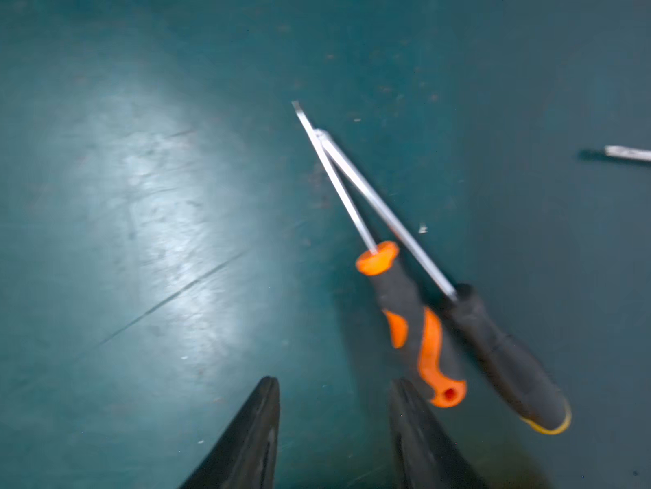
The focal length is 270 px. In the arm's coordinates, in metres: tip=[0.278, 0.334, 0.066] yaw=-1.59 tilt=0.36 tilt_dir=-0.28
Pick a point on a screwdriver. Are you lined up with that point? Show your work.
Screwdriver: at (422, 342)
Going straight down, the gripper lands at: (321, 326)
Gap right in the image ~ 0.047 m
Gap up in the image ~ 0.001 m
Image right, in the arm's axes = (cos(yaw), sin(yaw)) = (cos(-1.59), sin(-1.59)) = (-0.019, -1.000)
Image up, in the arm's axes = (-sin(yaw), cos(yaw)) = (1.000, -0.019)
Move = gap right * image right + gap up * image up = 0.047 * (-0.019, -1.000) + 0.001 * (1.000, -0.019) = (0.000, -0.047) m
New position = tip + move = (0.278, 0.334) + (0.000, -0.047) = (0.278, 0.287) m
Length of the move = sqrt(0.000**2 + (-0.047)**2) = 0.047 m
Lined up (within 0.02 m)? 0.047 >= 0.02, so no
